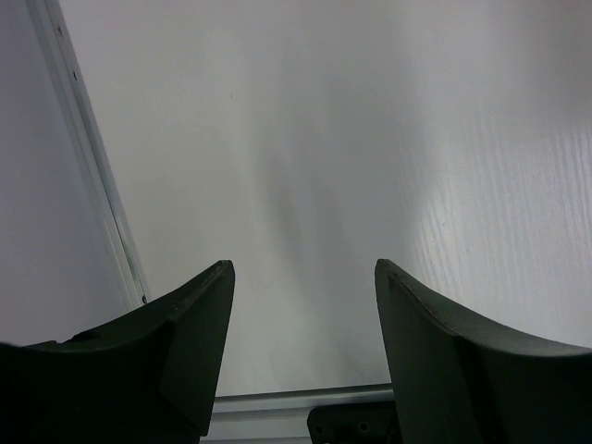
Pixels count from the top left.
foreground pick, point (288, 90) vs point (95, 142): Point (288, 90)
straight-line distance point (280, 30) to point (338, 131): 8.8 cm
point (363, 77) range from camera: 26.2 cm
range to point (280, 30): 27.1 cm
distance camera to point (198, 37): 28.8 cm
measured distance point (535, 202) to point (198, 37): 28.2 cm
